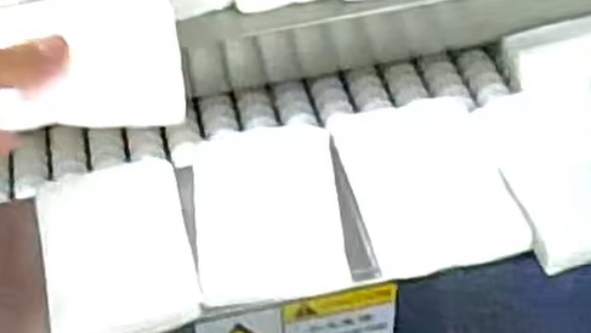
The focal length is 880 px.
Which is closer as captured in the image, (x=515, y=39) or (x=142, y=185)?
(x=142, y=185)

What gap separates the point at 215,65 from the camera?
64.2 cm

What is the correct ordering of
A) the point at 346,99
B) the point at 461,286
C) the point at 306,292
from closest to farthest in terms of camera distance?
the point at 306,292 → the point at 346,99 → the point at 461,286

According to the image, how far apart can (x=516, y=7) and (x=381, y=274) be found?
0.286 metres

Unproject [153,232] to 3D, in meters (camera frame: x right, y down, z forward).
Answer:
(-0.073, 0.034, 0.450)

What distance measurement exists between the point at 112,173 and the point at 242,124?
153 mm

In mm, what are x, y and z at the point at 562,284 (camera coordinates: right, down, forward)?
(340, 151, 1192)

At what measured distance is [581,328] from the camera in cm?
117.9

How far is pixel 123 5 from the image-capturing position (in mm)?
487

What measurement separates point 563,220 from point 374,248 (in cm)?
9.1

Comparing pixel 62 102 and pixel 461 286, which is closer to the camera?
pixel 62 102

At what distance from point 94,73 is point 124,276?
0.113 m

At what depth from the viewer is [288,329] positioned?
18.04 inches

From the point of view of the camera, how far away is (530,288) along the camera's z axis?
3.930 feet

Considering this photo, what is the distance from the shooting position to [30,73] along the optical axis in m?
0.440

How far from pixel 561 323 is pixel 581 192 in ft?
2.562

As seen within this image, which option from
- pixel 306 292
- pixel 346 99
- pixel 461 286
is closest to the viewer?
pixel 306 292

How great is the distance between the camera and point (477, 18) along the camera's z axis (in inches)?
25.84

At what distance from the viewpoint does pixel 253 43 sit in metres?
0.655

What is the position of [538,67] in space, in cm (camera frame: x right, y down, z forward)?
(16.1, -6.7, 60.9)

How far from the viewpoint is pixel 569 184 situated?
0.456 meters

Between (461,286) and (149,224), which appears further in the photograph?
(461,286)

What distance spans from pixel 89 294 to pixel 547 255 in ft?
0.734
